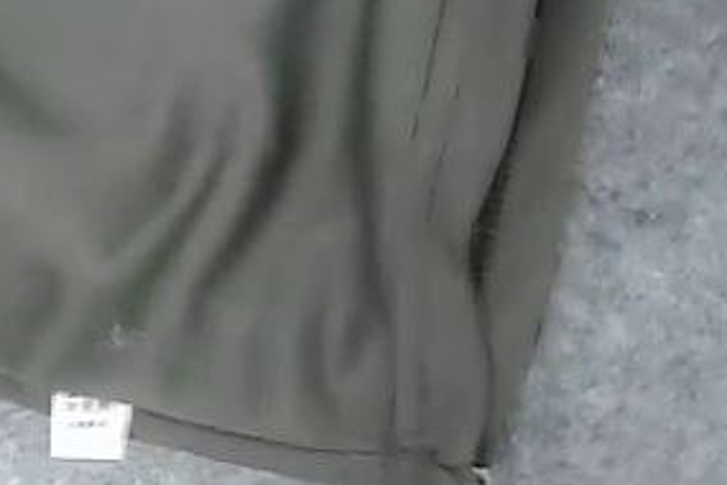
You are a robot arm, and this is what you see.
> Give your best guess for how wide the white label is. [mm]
17 millimeters
